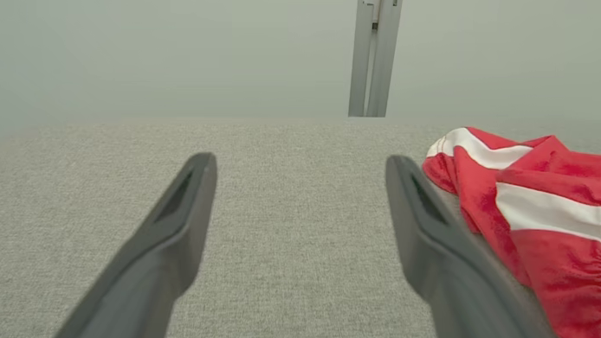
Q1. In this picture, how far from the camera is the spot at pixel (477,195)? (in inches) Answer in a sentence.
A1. The spot at pixel (477,195) appears at a camera distance of 12.9 inches.

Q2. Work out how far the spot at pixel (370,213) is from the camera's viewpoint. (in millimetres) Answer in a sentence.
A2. Looking through the camera, the spot at pixel (370,213) is about 348 millimetres away.

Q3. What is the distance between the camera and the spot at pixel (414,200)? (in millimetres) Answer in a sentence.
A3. The distance between the lens and the spot at pixel (414,200) is 92 millimetres.

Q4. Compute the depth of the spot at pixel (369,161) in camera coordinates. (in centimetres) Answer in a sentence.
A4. The spot at pixel (369,161) has a depth from the camera of 42.4 centimetres.

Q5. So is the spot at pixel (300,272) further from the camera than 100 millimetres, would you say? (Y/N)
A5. Y

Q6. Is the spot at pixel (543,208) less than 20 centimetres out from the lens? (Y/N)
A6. N

